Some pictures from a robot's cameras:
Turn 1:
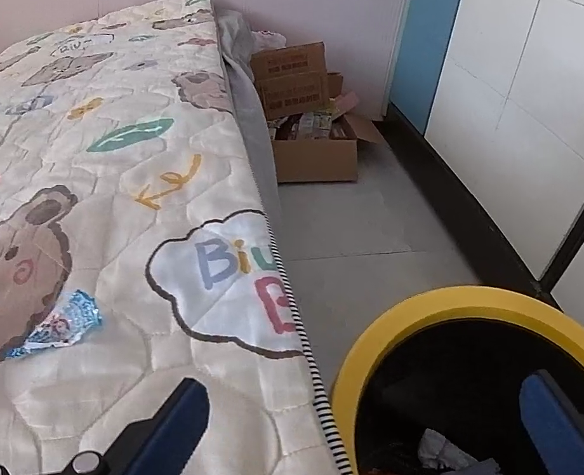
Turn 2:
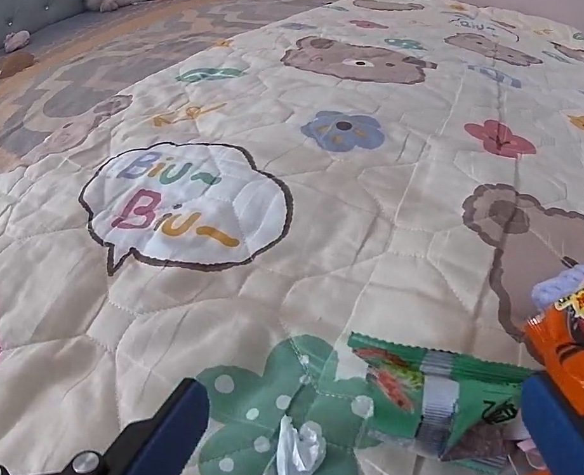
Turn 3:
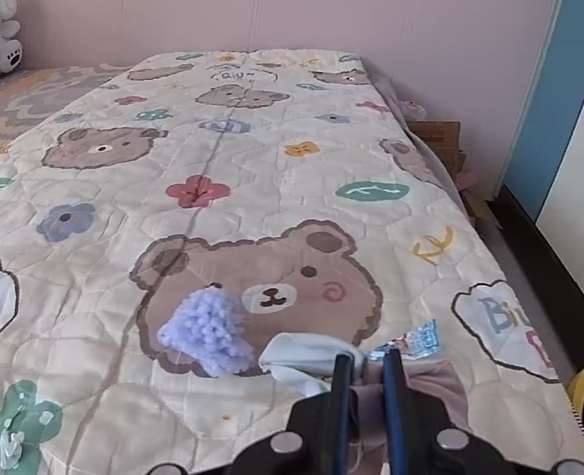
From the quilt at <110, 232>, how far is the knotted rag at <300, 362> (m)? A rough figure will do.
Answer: Roughly 0.35 m.
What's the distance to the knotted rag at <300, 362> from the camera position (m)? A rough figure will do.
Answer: The depth is 0.13 m.
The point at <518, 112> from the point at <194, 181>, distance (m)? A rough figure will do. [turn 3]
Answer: My estimate is 1.54 m.
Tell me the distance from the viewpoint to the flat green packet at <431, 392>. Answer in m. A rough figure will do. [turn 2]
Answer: Maybe 0.12 m.
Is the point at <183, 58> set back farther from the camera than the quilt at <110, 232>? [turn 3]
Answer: Yes.
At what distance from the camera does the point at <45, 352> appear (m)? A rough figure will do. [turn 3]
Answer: 0.27 m or so.
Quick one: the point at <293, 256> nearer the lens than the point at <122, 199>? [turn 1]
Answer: No.
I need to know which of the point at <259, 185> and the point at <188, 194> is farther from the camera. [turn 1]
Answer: That's the point at <259, 185>.
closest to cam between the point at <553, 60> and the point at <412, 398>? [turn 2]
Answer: Closer: the point at <412, 398>
